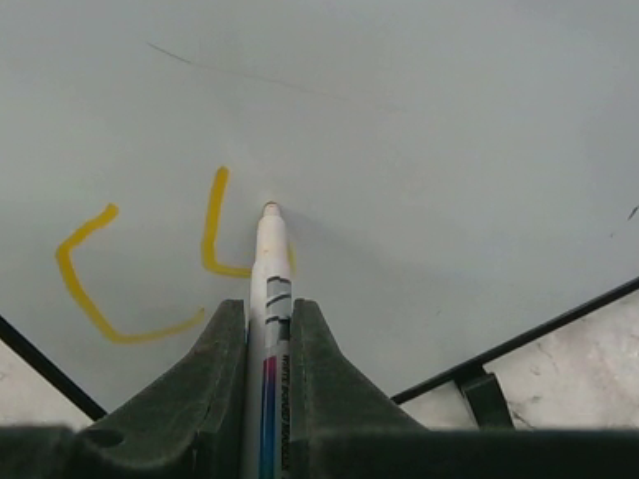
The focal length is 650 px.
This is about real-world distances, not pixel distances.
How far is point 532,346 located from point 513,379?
0.016m

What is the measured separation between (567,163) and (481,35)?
6.0cm

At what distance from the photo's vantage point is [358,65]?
6.98 inches

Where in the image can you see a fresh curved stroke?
(211, 229)

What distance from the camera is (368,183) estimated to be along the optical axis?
0.202m

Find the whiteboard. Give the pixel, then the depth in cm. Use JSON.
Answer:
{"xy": [511, 48], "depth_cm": 18.5}

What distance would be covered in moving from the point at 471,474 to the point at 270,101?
154 millimetres

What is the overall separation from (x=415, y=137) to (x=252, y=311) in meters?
0.082

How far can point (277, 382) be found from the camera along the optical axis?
4.62 inches

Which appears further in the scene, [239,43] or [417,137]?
[417,137]

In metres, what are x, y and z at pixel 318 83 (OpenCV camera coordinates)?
(0.000, -0.043, 0.178)

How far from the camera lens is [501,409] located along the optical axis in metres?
0.261

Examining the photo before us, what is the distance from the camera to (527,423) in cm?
26.5

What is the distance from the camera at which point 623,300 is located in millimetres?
268

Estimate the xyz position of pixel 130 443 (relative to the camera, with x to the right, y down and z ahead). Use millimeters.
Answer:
(-20, 22, 69)

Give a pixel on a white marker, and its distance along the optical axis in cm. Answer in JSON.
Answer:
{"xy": [269, 287], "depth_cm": 15.4}

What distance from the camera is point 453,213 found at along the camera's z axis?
217mm

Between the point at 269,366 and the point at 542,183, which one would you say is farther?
the point at 542,183

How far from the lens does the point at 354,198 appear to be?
0.205m

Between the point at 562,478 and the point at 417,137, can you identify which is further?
the point at 417,137
